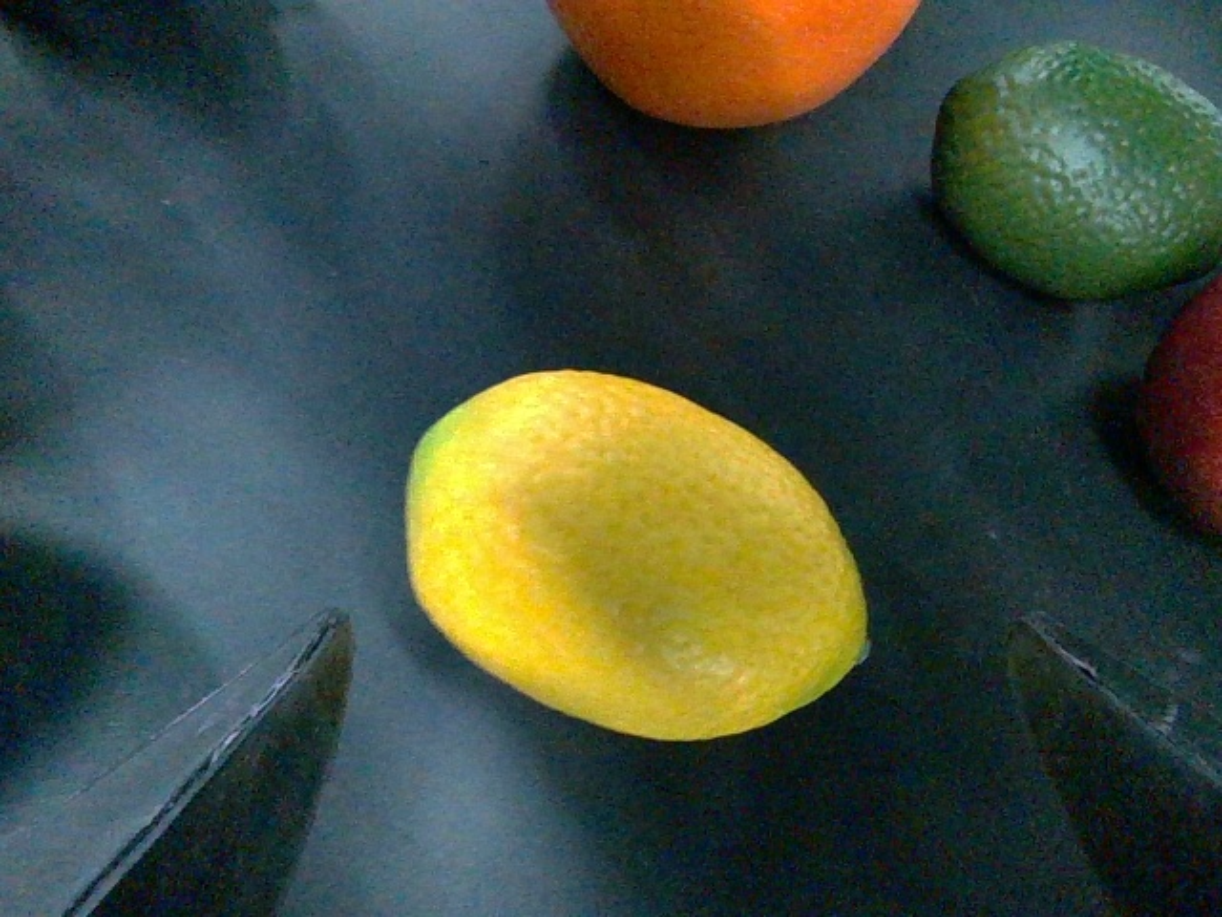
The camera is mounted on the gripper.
I need the length of the lemon at [631, 554]. Roughly is fine. 0.08 m.
How wide does the hand have to open to take the lemon at [631, 554]? Roughly is fine. 0.06 m.
Which object, the lemon at [631, 554] or the shelf at [231, 287], has more distance to the camera? The shelf.
Estimate the distance from the camera to the orange at [736, 46]. Roughly is fine. 0.17 m.
what is distance between the orange at [736, 46] and the shelf at [231, 287]
Roughly is fine. 0.13 m.
